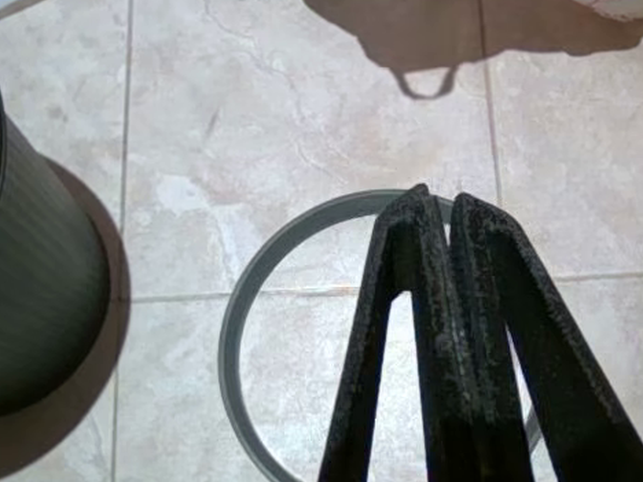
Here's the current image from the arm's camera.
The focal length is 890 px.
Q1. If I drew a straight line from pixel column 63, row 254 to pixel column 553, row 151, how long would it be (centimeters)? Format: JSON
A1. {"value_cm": 38.7}

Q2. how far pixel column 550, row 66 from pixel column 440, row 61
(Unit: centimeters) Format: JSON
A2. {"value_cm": 9.3}

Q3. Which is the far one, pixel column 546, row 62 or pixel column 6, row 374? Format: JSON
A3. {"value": "pixel column 546, row 62"}

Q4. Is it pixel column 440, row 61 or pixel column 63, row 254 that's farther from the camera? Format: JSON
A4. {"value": "pixel column 440, row 61"}

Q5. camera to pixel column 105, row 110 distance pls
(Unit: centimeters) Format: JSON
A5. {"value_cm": 76.2}

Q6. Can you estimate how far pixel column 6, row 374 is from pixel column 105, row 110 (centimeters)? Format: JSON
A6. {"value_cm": 25.8}

